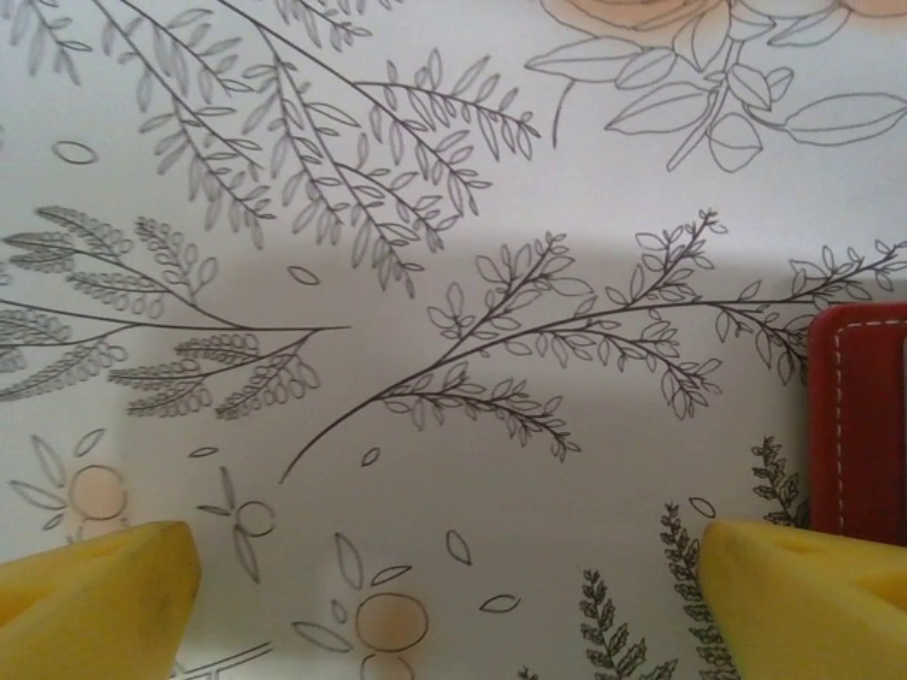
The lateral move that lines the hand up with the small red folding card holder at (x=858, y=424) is 6.2 centimetres to the right.
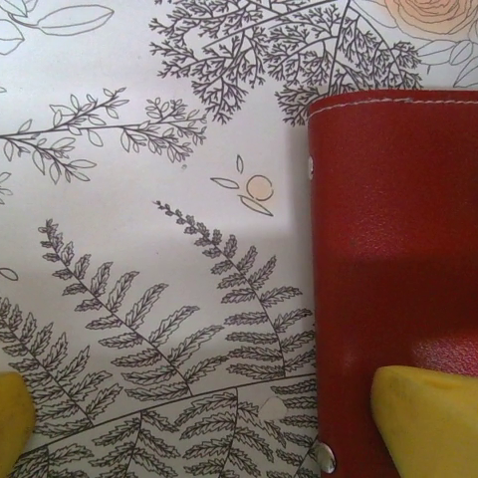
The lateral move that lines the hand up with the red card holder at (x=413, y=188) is 5.0 centimetres to the right.
